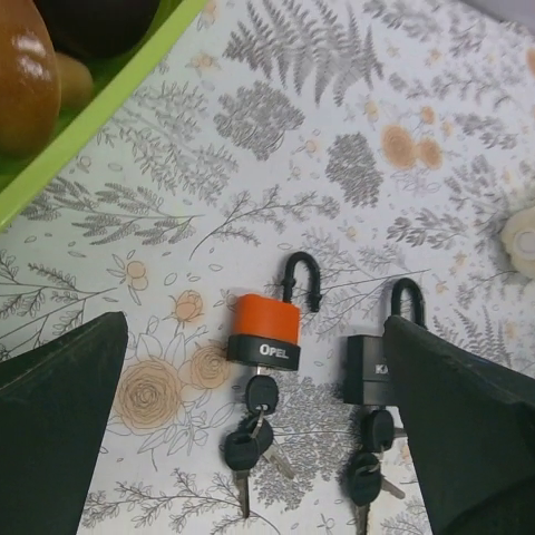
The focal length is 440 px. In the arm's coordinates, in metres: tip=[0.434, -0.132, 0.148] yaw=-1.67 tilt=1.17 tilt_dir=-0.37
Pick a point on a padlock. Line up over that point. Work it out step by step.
Padlock: at (264, 331)
Spot straight below the gripper: (144, 340)
Gap right in the picture: about 0.067 m
Gap up in the picture: about 0.007 m
Picture right, in the arm's axes = (cos(yaw), sin(yaw)) = (cos(-1.67), sin(-1.67)) = (-0.099, -0.995)
Picture up, in the arm's axes = (-sin(yaw), cos(yaw)) = (0.995, -0.099)
Move = gap right * picture right + gap up * picture up = 0.067 * (-0.099, -0.995) + 0.007 * (0.995, -0.099) = (0.000, -0.067) m
Goal = tip + move = (0.434, -0.132) + (0.000, -0.067) = (0.434, -0.199) m
Length of the move = sqrt(0.000^2 + (-0.067)^2) = 0.067 m
Lined up to begin with (within 0.02 m)? 0.067 >= 0.02, so no
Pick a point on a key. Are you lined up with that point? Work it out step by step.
Key: at (262, 389)
Spot straight below the gripper: (144, 340)
Gap right in the picture: about 0.069 m
Gap up in the picture: about -0.028 m
Picture right, in the arm's axes = (cos(yaw), sin(yaw)) = (cos(-1.67), sin(-1.67)) = (-0.099, -0.995)
Picture up, in the arm's axes = (-sin(yaw), cos(yaw)) = (0.995, -0.099)
Move = gap right * picture right + gap up * picture up = 0.069 * (-0.099, -0.995) + (-0.028) * (0.995, -0.099) = (-0.035, -0.066) m
Goal = tip + move = (0.434, -0.132) + (-0.035, -0.066) = (0.399, -0.198) m
Length of the move = sqrt((-0.035)^2 + (-0.066)^2) = 0.075 m
Lined up (within 0.02 m)? 0.075 >= 0.02, so no
